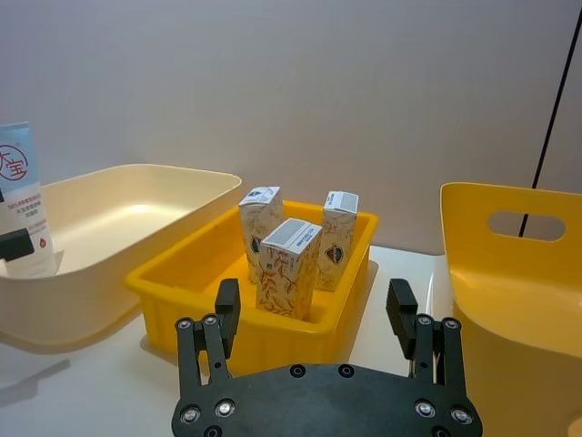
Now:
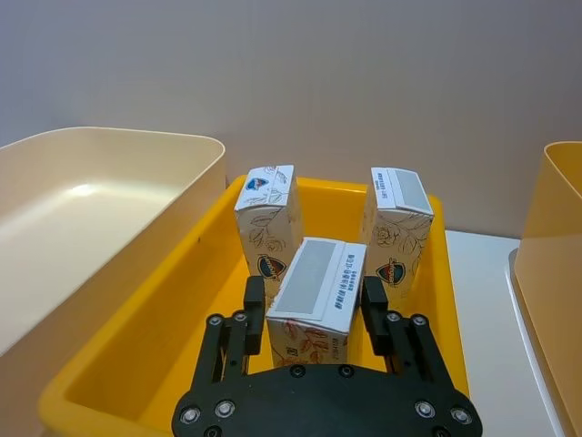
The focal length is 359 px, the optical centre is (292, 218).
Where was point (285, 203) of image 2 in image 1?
[268, 202]
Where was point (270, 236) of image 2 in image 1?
[259, 223]
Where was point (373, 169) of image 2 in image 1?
[330, 192]
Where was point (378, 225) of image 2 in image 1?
[324, 219]
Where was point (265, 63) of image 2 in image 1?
[273, 126]
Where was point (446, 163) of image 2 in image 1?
[394, 198]
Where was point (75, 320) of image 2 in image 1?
[140, 256]
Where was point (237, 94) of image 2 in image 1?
[253, 145]
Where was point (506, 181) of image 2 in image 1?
[436, 213]
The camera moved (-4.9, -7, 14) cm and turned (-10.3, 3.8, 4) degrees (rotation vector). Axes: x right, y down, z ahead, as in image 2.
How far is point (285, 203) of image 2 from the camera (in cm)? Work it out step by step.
In image 1: (268, 202)
Lens distortion: small
Without the rotation = (268, 202) rotated by (10.3, -3.8, -4) degrees = (240, 138)
Parallax in y = 138 − 203 = -65 px
Pixels from centre = 138 − 218 = -80 px
Depth = (focal length × move down − pixels from centre × move ahead) ÷ parallax = (359 × (-7) − (-80) × 14) ÷ (-65) = (-2513 − (-1120)) ÷ (-65) = -1393 ÷ (-65) = 21.4 cm
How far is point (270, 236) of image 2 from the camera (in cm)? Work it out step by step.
In image 1: (259, 223)
Lens distortion: small
Without the rotation = (259, 223) rotated by (10.3, -3.8, -4) degrees = (232, 161)
Parallax in y = 161 − 236 = -75 px
Pixels from centre = 161 − 218 = -57 px
Depth = (focal length × move down − pixels from centre × move ahead) ÷ parallax = (359 × (-7) − (-57) × 14) ÷ (-75) = (-2513 − (-798)) ÷ (-75) = -1715 ÷ (-75) = 22.9 cm
